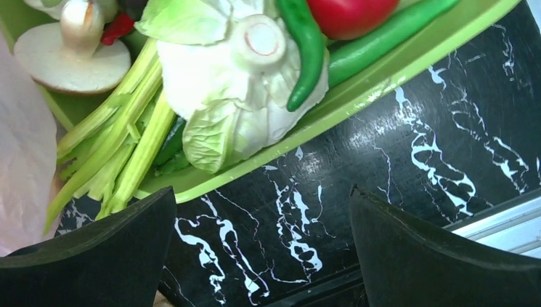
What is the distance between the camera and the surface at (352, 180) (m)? 0.311 m
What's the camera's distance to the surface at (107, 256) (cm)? 8.5 cm
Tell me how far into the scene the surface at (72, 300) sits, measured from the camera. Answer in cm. 6.9 cm
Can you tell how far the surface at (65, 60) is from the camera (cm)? 23.8 cm
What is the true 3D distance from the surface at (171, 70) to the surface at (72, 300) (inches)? 6.0 in
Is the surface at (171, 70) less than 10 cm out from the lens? No
